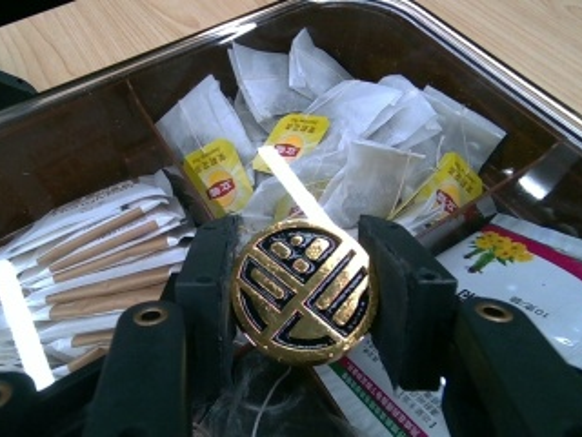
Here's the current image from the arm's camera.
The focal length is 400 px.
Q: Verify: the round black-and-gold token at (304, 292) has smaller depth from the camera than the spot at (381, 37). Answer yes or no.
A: yes
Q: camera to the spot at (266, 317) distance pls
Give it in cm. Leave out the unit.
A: 8.3
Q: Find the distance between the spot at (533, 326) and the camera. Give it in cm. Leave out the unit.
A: 6.7
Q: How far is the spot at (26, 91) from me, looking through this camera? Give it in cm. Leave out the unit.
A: 22.2
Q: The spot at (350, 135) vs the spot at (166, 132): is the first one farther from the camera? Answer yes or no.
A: no
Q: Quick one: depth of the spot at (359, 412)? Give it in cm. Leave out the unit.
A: 12.6
